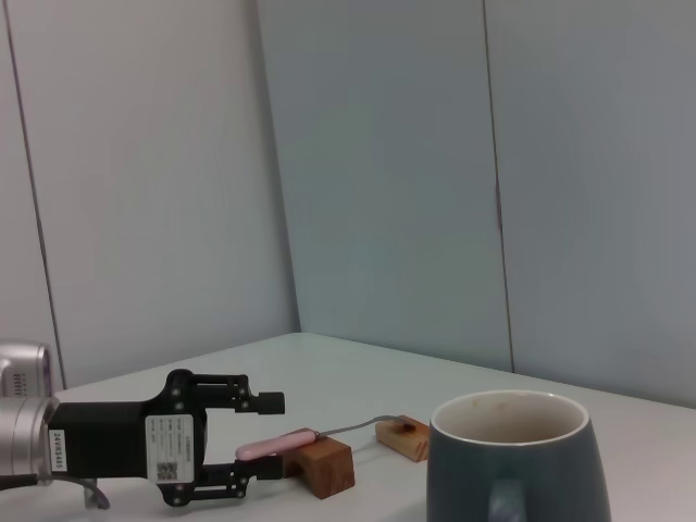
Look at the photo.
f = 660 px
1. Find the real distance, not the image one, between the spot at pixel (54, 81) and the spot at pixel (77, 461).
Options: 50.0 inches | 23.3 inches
23.3 inches
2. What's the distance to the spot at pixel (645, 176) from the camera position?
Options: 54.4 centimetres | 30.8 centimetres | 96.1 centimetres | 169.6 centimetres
54.4 centimetres
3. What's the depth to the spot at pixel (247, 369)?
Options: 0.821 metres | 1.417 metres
0.821 metres
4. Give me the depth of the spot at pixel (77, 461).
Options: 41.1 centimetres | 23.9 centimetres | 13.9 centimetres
41.1 centimetres
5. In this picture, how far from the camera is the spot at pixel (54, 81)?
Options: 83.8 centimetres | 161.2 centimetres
83.8 centimetres
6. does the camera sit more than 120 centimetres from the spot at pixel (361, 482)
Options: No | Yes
No
